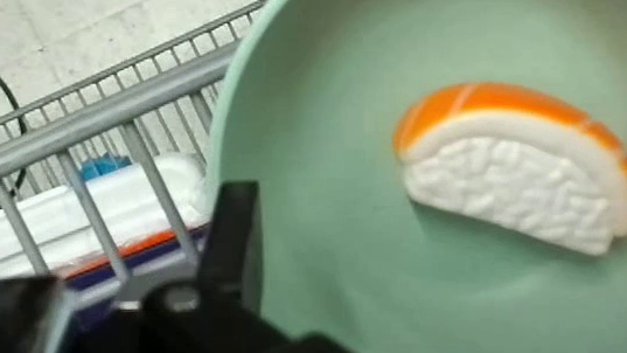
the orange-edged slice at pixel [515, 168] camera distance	197 millimetres
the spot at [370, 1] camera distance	188 millimetres
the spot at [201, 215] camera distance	631 millimetres
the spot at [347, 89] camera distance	199 millimetres
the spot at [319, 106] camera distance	198 millimetres
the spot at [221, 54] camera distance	230 millimetres
